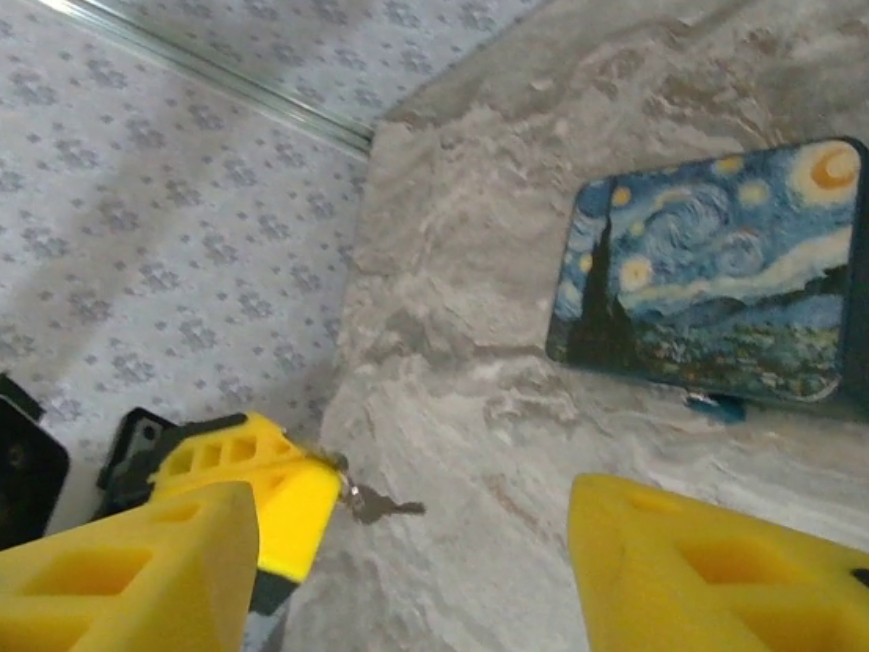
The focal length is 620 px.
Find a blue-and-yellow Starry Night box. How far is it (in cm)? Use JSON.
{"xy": [744, 275], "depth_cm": 31.0}
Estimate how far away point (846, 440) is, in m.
0.316
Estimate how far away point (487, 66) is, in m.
0.707
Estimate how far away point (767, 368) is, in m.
0.287
